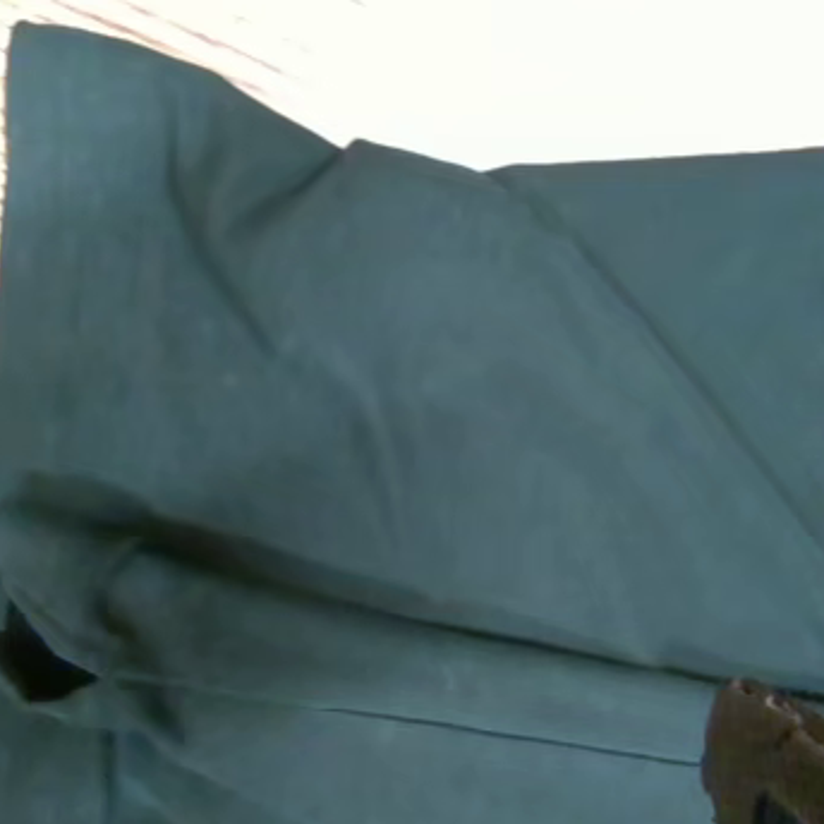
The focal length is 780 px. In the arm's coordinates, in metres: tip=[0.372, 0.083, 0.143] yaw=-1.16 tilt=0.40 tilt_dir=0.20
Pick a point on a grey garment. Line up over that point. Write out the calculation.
Grey garment: at (494, 453)
Spot straight below the gripper: (293, 510)
Error right in the picture ≈ 0.064 m
Error up in the picture ≈ 0.018 m
Picture right, in the arm's axes = (cos(yaw), sin(yaw)) = (cos(-1.16), sin(-1.16)) = (0.399, -0.917)
Picture up, in the arm's axes = (-sin(yaw), cos(yaw)) = (0.917, 0.399)
Move = error right × picture right + error up × picture up = 0.064 × (0.399, -0.917) + 0.018 × (0.917, 0.399) = (0.042, -0.052) m
New position = tip + move = (0.372, 0.083) + (0.042, -0.052) = (0.414, 0.031) m
Length of the move = √(0.042² + (-0.052)²) = 0.067 m
Lined up before the move (within 0.02 m)? 0.067 ≥ 0.02, so no
